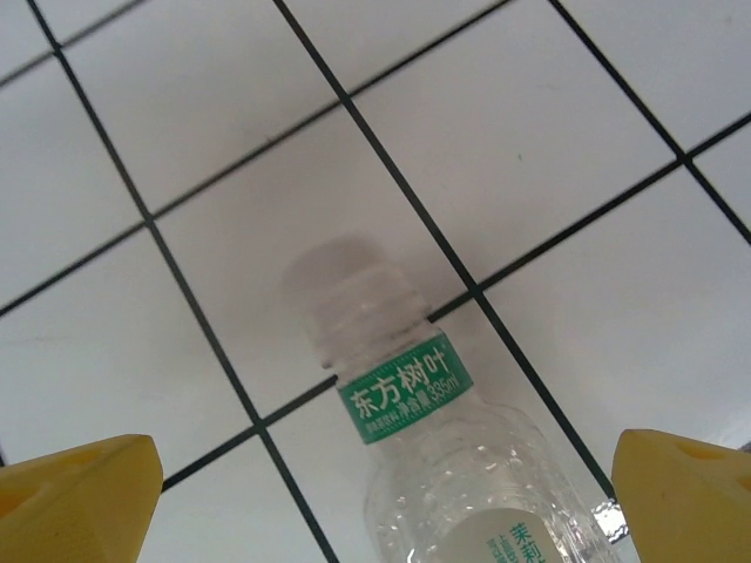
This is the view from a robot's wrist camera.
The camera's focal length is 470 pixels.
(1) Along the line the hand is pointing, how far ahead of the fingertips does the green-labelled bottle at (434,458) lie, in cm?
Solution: ~2 cm.
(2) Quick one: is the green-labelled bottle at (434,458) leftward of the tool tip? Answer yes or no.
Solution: No.
